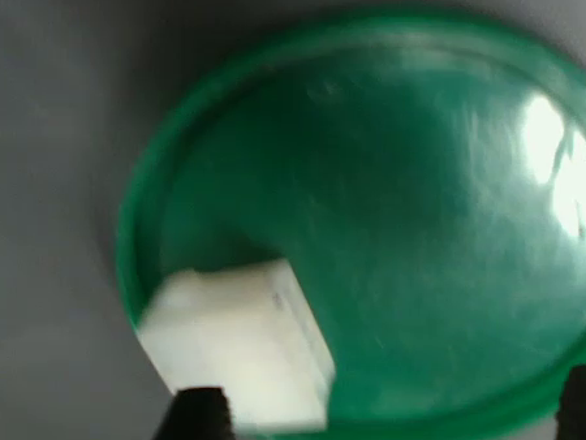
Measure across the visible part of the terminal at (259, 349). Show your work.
True size ~ 2.9 cm
Edge pixels: (152, 363), (324, 342)
Size in the image = sqrt((324 - 152)**2 + (363 - 342)**2) = 173 px
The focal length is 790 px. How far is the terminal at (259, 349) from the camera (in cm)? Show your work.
Depth = focal length * true size / size in the image = 790 * 2.9 / 173 = 13.2 cm
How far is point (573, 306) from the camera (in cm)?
14.2
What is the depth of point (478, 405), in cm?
15.2
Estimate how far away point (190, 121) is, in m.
0.121
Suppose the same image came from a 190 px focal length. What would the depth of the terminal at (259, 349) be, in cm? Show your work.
Depth = focal length * true size / size in the image = 190 * 2.9 / 173 = 3.2 cm
